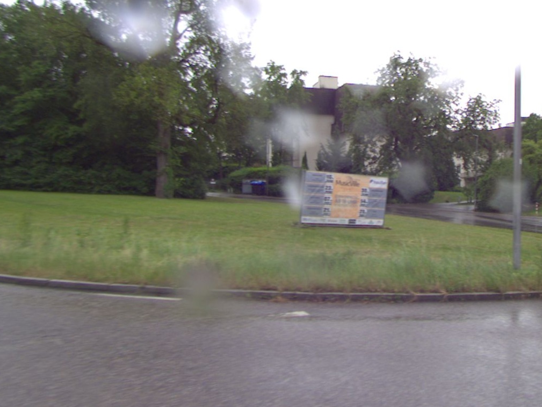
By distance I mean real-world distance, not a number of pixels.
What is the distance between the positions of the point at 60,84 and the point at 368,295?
40973 mm

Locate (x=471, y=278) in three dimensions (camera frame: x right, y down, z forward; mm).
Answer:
(3223, 1168, 8192)

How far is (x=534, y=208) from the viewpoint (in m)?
40.8

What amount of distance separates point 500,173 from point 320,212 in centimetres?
2798

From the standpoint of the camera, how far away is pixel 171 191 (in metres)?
39.9

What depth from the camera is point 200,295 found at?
314 inches

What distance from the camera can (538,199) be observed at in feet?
145

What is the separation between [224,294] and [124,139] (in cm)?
4035

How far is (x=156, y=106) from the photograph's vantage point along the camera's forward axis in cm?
3542

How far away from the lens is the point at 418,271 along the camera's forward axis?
8.41m

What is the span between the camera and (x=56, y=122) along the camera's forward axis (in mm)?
41595

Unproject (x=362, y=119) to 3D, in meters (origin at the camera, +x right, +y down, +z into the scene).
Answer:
(8.98, -7.91, 51.40)

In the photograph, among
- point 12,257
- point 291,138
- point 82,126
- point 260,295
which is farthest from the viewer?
point 291,138

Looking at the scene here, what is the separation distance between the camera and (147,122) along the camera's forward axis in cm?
4341

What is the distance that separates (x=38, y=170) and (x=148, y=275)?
36.8m

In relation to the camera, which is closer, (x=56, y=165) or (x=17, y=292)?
(x=17, y=292)

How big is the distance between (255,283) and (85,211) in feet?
55.9

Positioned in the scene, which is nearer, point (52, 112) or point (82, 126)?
point (82, 126)

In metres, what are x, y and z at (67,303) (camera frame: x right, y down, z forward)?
(-2.58, 1.25, 7.39)

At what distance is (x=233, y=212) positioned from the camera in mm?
23165

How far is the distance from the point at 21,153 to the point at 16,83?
694 centimetres

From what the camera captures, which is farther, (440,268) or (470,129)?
(470,129)

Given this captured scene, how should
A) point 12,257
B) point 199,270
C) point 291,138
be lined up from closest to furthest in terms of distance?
point 199,270
point 12,257
point 291,138
